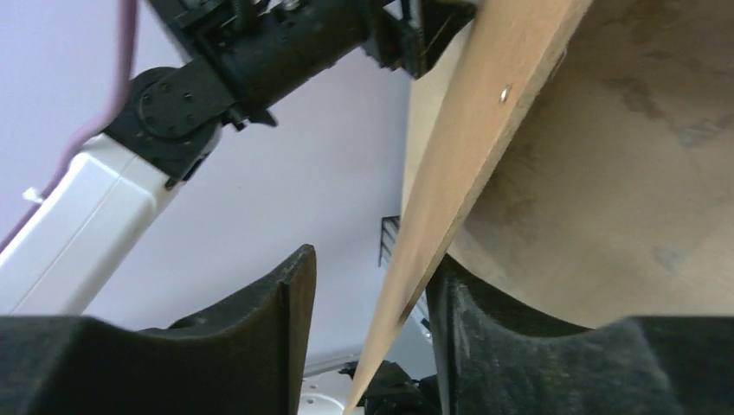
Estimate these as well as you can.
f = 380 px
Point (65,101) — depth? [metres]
About 0.390 m.
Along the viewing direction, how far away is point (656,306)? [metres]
About 0.216 m.
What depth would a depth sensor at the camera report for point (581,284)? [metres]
About 0.265 m.
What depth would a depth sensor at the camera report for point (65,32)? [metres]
About 0.364 m.
